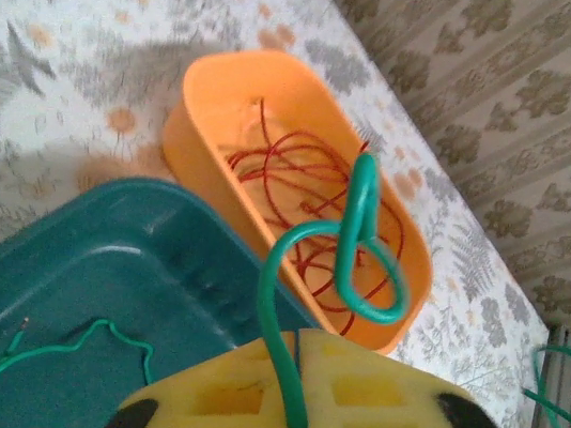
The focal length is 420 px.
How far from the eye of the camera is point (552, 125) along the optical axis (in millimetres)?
568

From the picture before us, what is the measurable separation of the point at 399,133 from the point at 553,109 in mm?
212

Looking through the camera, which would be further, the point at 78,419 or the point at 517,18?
the point at 517,18

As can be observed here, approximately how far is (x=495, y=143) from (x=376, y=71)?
0.21m

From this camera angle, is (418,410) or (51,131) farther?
(51,131)

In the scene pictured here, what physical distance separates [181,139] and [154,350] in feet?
0.44

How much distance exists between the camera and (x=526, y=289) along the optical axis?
67.0 centimetres

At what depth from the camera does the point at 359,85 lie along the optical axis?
568mm

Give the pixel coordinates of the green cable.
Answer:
(355,231)

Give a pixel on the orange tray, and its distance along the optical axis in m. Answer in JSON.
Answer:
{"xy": [212, 102], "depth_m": 0.336}

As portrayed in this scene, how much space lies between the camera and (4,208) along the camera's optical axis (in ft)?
0.76

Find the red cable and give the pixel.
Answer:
(299, 134)

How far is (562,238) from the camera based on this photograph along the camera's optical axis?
0.61m

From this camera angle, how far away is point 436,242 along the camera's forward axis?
1.698 ft

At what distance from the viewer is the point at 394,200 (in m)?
0.37

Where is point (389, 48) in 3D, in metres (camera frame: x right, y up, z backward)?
(0.169, 0.268, -0.663)

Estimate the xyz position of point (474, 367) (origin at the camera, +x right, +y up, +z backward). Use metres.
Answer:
(0.206, -0.167, -0.455)

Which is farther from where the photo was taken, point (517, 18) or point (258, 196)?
point (517, 18)

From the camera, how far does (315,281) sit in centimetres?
35.5

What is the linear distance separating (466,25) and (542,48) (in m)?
0.11
